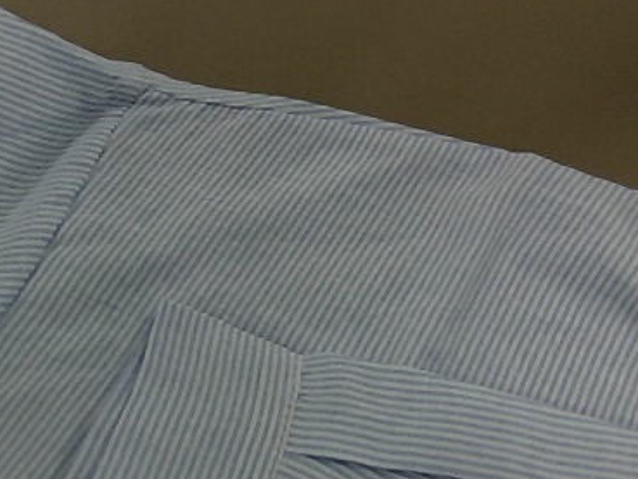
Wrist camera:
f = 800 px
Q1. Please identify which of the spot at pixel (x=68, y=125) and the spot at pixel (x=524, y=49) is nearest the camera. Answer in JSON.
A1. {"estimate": "spot at pixel (x=68, y=125)"}

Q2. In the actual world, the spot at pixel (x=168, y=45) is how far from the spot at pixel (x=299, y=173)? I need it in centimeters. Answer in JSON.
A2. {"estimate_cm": 6.9}

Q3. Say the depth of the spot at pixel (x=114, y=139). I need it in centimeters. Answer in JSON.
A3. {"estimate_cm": 25.8}

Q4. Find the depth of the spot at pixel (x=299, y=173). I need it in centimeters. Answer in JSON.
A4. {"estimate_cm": 26.1}

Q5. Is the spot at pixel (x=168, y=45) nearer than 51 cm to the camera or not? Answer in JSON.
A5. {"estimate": true}

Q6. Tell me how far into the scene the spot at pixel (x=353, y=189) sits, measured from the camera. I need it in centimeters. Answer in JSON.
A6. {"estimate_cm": 25.9}

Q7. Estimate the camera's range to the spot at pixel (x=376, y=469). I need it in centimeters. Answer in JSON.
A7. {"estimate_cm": 21.6}

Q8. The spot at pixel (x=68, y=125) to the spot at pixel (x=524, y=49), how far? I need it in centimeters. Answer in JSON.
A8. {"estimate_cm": 16.2}

